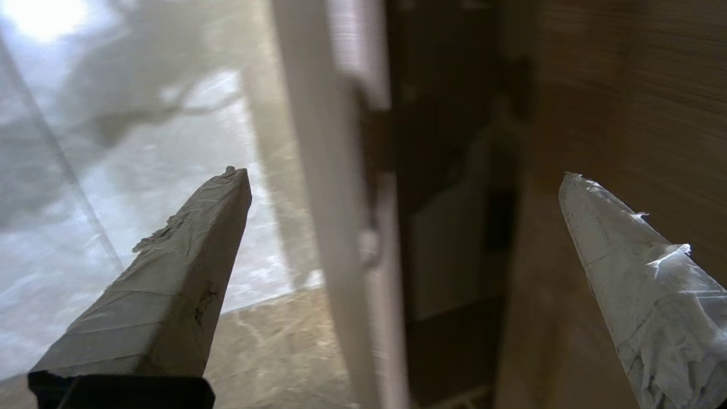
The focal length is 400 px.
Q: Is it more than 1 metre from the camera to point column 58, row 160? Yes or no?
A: no
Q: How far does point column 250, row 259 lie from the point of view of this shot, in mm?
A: Point column 250, row 259 sits about 722 millimetres away.
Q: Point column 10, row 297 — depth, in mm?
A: It's about 635 millimetres away.
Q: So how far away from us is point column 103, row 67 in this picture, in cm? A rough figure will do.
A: Estimated at 53 centimetres.
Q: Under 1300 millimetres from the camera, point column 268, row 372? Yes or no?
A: yes
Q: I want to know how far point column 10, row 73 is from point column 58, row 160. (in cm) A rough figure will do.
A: Roughly 12 centimetres in a straight line.
